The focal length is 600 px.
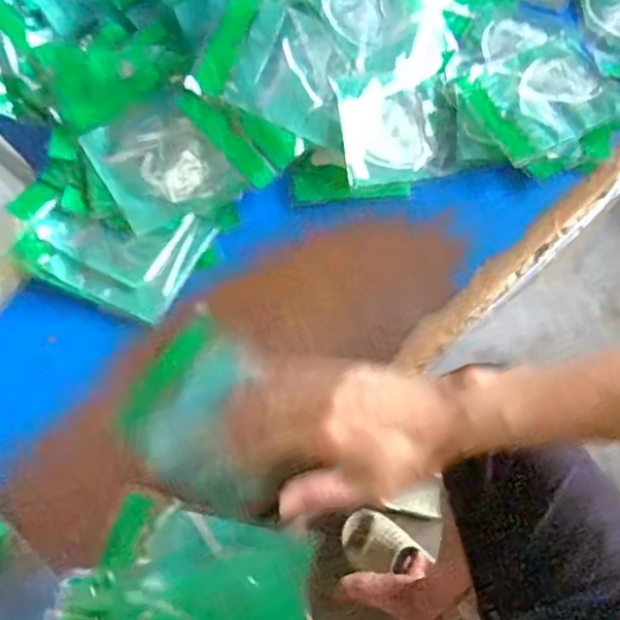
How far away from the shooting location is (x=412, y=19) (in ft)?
1.839

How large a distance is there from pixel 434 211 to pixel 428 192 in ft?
0.065

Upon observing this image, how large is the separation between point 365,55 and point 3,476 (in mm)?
445

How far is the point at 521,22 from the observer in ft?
1.909

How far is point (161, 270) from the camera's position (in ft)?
1.717

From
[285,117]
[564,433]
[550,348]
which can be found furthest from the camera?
[550,348]

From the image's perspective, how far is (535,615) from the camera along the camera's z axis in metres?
0.524

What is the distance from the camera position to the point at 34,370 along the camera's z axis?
502 mm

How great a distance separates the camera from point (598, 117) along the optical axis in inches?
20.47

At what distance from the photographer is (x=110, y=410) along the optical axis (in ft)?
1.574

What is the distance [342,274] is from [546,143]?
21.2cm

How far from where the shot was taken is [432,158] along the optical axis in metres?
0.531

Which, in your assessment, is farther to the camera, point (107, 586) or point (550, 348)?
point (550, 348)

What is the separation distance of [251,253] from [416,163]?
16.4 centimetres

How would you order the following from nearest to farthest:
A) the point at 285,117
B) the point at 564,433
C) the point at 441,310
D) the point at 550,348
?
the point at 564,433
the point at 441,310
the point at 285,117
the point at 550,348

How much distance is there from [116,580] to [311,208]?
0.318 metres

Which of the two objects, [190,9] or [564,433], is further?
[190,9]

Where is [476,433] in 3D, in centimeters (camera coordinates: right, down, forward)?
(10.8, 8.0, 37.9)

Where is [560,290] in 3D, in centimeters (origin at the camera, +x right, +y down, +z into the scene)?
(51.4, -4.0, 118.8)

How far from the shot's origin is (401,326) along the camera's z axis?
472 mm

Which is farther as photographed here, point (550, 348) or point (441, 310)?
point (550, 348)

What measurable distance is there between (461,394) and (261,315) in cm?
18.5

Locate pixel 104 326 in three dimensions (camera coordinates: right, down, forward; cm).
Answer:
(-16.4, 1.5, 51.3)
